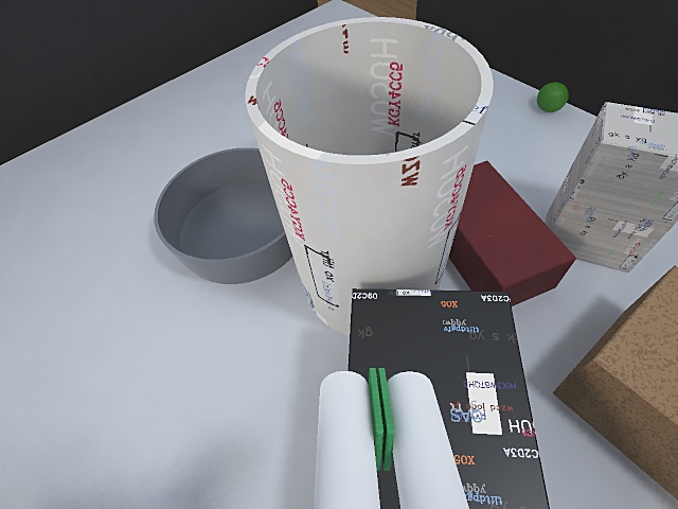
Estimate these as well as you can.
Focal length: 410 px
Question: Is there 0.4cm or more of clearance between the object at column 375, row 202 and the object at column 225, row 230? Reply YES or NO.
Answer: YES

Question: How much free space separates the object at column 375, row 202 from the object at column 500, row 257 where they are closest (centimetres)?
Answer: 0.9cm

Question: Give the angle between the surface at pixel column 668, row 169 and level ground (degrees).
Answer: 90 degrees

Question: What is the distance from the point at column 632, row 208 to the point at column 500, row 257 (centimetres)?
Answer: 7.8cm

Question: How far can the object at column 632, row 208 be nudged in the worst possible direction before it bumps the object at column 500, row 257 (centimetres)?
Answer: 1.0cm

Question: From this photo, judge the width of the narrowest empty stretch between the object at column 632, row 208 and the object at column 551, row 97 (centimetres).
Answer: 11.5cm

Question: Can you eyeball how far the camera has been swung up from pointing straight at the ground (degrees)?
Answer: 35 degrees

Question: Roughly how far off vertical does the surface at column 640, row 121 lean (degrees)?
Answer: 90 degrees

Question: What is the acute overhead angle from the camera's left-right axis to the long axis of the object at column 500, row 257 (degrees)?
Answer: 68 degrees

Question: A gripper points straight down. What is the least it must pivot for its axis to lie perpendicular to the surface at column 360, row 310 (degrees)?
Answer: 0 degrees

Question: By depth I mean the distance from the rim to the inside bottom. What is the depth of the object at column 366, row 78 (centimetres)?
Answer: 14.8cm

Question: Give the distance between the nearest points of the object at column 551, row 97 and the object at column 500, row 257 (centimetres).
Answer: 11.7cm

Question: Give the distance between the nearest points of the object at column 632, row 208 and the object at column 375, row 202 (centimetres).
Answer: 7.3cm

